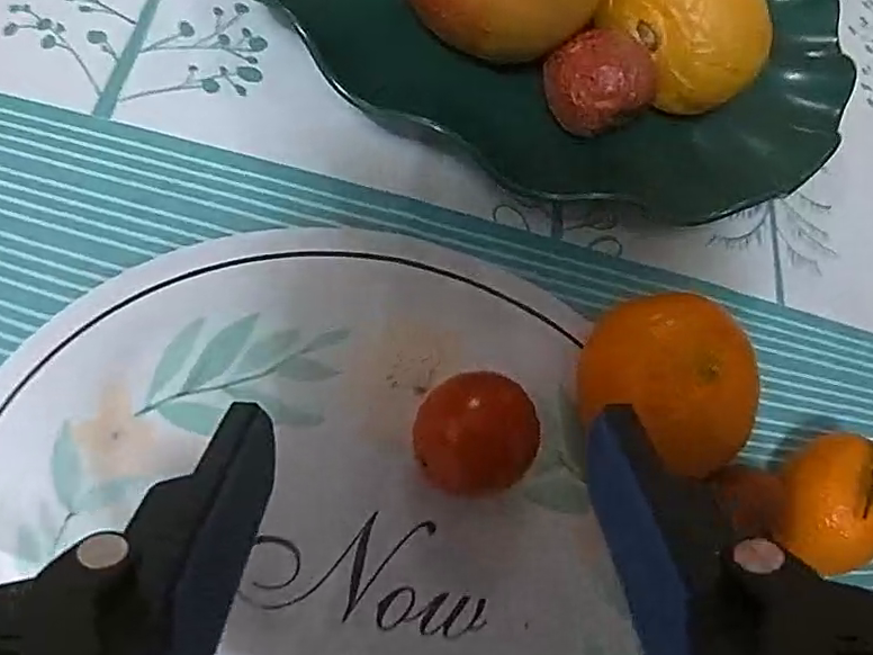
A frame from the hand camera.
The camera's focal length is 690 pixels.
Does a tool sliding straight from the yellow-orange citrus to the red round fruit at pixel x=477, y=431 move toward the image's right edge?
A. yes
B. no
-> B
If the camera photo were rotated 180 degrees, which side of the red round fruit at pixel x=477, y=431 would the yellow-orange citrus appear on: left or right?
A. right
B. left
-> B
